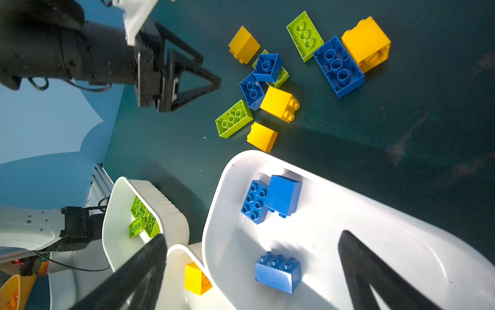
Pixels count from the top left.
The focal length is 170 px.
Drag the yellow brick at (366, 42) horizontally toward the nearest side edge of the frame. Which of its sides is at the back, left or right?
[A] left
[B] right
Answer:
A
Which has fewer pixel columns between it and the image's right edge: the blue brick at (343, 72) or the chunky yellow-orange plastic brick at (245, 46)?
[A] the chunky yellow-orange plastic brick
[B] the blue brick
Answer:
B
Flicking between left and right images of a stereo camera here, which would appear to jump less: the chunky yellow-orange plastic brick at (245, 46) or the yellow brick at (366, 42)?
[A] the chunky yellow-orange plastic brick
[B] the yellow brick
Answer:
A
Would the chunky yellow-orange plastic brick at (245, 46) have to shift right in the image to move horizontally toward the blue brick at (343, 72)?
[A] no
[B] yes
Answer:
B
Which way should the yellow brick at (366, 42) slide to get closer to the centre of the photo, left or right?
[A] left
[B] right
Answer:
A
